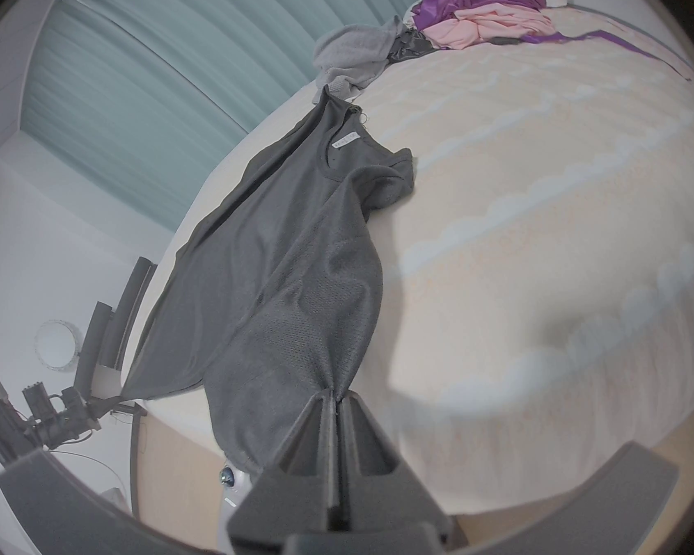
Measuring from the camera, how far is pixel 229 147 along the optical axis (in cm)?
141.6

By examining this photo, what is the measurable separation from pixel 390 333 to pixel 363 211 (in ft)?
0.275

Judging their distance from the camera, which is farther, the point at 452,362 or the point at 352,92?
the point at 352,92

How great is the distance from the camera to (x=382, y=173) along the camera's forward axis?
0.136 meters

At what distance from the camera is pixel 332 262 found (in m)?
0.122

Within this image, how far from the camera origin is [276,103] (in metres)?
1.191

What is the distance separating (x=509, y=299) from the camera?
0.080 m

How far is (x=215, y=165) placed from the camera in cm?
152.8

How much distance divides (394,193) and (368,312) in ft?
0.270

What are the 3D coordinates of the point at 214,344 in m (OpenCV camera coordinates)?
(-0.135, 0.069, 0.188)

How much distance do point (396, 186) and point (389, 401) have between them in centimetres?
12.8

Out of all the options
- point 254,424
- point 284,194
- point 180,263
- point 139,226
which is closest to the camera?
point 254,424

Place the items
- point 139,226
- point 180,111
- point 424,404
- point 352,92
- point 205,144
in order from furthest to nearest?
1. point 139,226
2. point 205,144
3. point 180,111
4. point 352,92
5. point 424,404

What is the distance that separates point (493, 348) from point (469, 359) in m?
0.011

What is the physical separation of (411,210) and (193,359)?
0.273 metres

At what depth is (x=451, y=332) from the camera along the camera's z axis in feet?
0.291

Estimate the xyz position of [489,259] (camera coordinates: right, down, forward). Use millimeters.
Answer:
(69, -9, 93)

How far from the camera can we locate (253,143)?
26.42 inches

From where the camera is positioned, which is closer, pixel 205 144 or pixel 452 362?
pixel 452 362

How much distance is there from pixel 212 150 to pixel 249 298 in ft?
6.306

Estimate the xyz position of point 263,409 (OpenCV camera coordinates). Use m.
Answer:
(-0.051, 0.083, 0.114)

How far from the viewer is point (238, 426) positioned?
11.9 centimetres

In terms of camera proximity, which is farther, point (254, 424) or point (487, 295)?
point (254, 424)
